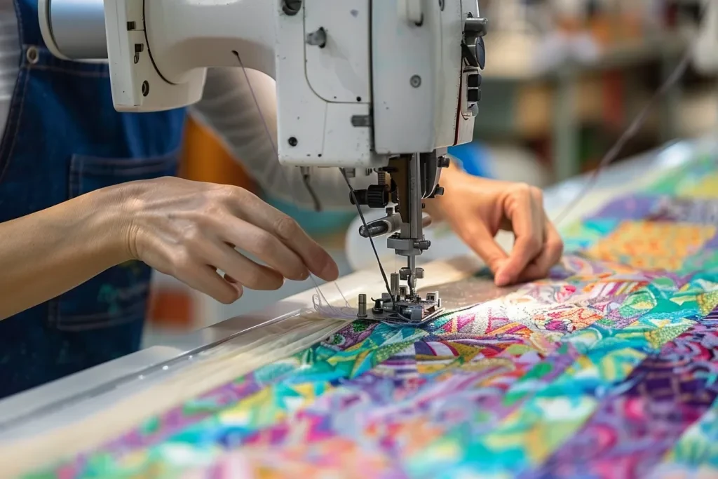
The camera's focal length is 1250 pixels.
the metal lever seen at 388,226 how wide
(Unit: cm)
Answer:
1
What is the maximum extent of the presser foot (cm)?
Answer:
5
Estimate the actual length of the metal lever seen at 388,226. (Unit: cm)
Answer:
4
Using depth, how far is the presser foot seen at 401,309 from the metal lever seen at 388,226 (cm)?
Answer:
5
